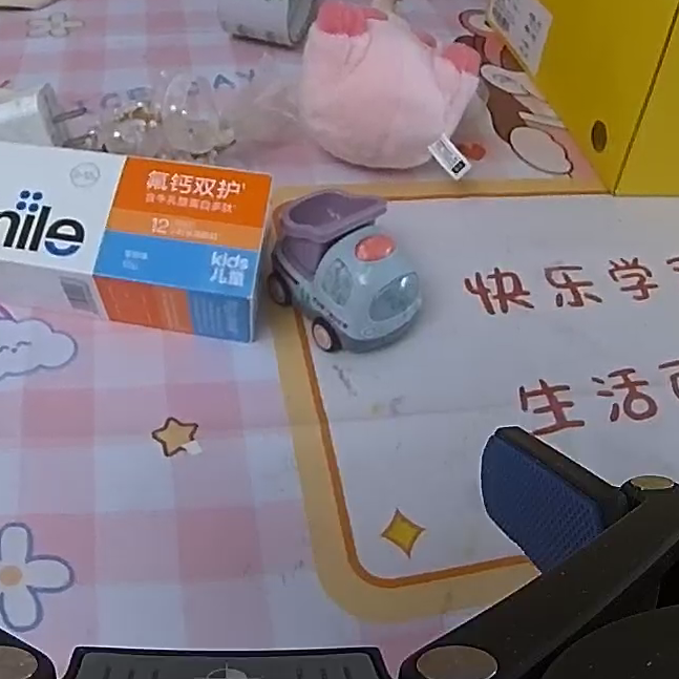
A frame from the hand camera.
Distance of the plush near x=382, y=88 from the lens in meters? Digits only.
0.345
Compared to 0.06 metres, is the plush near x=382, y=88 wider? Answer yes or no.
Yes
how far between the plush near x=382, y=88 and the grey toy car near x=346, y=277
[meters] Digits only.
0.107
